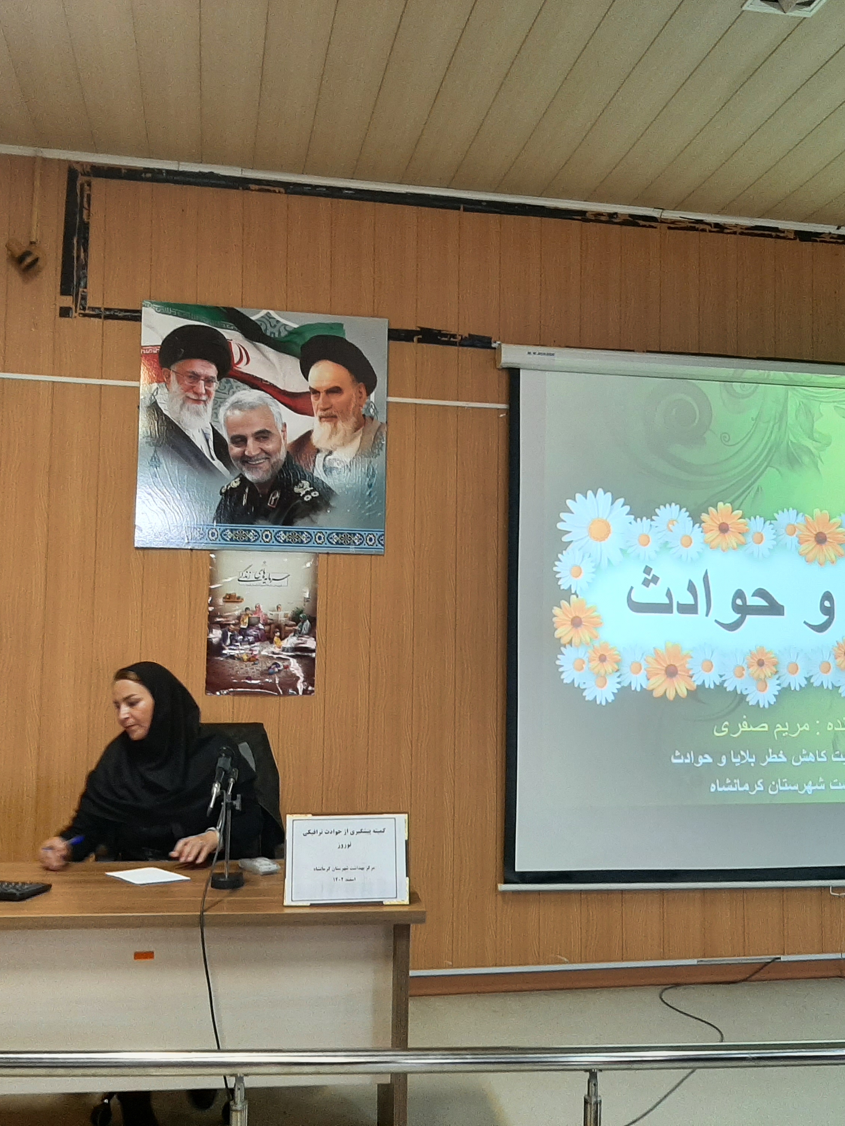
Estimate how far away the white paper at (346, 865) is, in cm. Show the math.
Edge pixels: (285, 860), (406, 860)
Physical size ≈ 30.4 cm
Size in pixels = 406 - 285 = 121 px
Focal length ≈ 1130 px
Depth = focal length * physical size / size in pixels = 1130 * 30.4 / 121 = 283.9 cm
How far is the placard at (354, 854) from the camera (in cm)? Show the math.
Edge pixels: (285, 860), (407, 860)
Physical size ≈ 30.6 cm
Size in pixels = 407 - 285 = 122 px
Depth = focal length * physical size / size in pixels = 1130 * 30.6 / 122 = 283.4 cm
